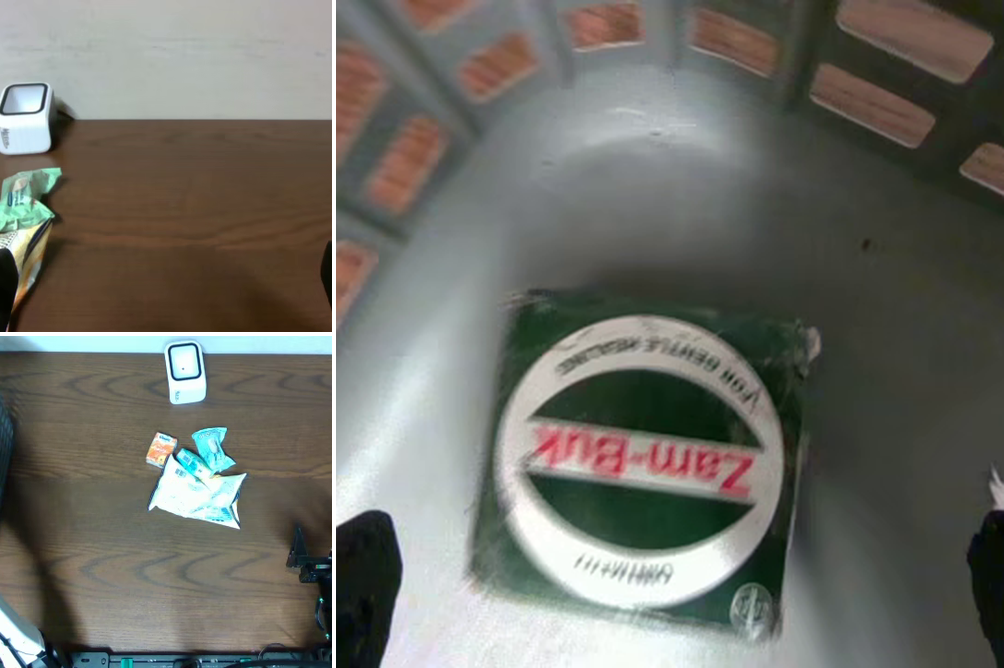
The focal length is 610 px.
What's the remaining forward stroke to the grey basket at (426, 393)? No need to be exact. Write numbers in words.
Two inches

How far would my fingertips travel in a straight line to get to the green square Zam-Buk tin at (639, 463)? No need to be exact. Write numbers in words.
One inch

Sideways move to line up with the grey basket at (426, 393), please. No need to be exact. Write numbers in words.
Left two inches

